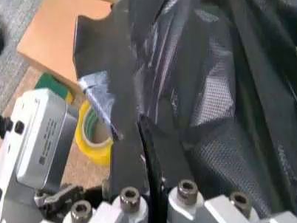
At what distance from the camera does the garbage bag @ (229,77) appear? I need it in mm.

roughly 141 mm

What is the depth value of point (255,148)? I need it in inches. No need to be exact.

roughly 5 in

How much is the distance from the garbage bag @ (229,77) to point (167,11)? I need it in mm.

roughly 49 mm

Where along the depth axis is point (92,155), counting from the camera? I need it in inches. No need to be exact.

roughly 19 in

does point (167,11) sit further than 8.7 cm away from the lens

yes

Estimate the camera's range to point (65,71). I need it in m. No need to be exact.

roughly 0.57 m

